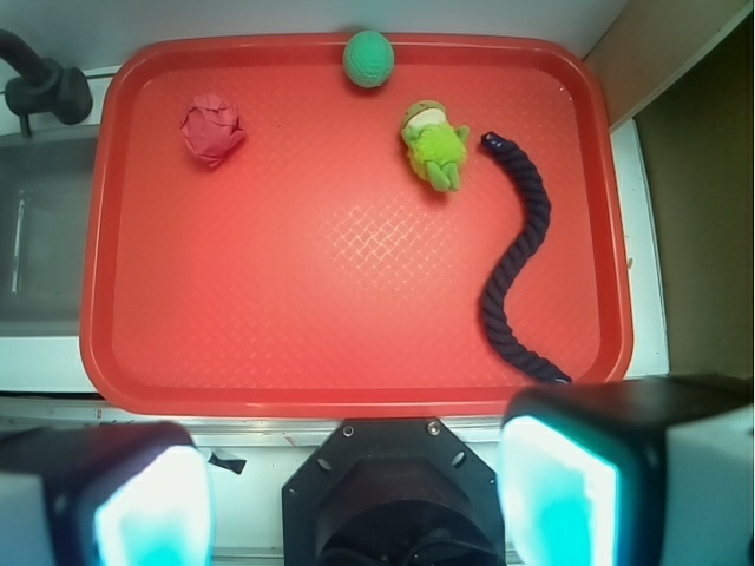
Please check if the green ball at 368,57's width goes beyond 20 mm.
yes
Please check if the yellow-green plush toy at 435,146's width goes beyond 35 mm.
yes
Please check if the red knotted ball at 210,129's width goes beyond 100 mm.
no
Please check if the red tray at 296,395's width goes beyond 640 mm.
no
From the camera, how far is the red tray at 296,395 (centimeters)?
28.3 cm
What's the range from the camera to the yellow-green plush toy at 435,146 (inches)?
11.1 in
